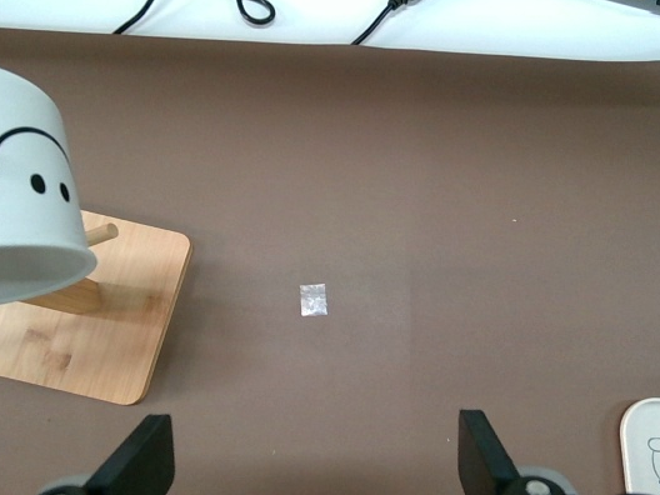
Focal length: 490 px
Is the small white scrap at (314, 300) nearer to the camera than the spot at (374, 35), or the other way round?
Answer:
small white scrap at (314, 300)
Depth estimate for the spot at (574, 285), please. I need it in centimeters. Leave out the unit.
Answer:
46.8
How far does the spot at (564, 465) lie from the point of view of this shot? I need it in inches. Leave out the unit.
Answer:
16.7
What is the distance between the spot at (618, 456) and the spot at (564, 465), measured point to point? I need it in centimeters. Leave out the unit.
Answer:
5.1
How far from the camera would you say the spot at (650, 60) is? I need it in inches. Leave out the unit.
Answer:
21.2
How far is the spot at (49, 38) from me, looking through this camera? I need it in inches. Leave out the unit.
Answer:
21.0
